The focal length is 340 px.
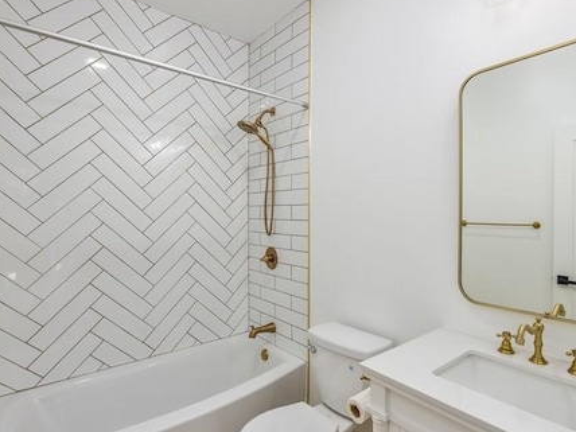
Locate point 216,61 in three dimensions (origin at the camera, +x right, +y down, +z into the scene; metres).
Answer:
(-0.50, -1.11, 2.51)

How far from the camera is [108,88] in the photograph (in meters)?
2.14

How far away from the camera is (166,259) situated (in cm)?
231

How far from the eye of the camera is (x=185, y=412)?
62.9 inches

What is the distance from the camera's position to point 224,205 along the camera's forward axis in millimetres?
2537

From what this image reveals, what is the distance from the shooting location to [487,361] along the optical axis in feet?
3.60

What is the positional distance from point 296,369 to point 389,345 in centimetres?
72

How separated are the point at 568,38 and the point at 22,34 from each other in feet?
8.17

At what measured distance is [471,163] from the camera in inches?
49.7

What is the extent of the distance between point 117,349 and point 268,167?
1478 millimetres

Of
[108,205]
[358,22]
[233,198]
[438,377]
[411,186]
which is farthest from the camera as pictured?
[233,198]

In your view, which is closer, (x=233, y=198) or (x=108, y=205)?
(x=108, y=205)

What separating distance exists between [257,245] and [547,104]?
1.94 meters

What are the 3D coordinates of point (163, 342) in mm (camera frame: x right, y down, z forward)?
(-798, 832, 2286)

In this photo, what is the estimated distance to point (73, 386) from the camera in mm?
1940

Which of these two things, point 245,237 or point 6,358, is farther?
point 245,237

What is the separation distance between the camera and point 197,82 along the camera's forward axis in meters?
2.41

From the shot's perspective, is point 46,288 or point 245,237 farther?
point 245,237

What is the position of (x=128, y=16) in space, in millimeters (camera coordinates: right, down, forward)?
(-958, -1218, 2209)

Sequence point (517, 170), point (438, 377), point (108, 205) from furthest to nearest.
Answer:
point (108, 205) > point (517, 170) > point (438, 377)

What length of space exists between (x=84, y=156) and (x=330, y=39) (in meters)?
1.56

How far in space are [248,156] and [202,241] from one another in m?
0.73

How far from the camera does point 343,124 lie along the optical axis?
1.84 metres
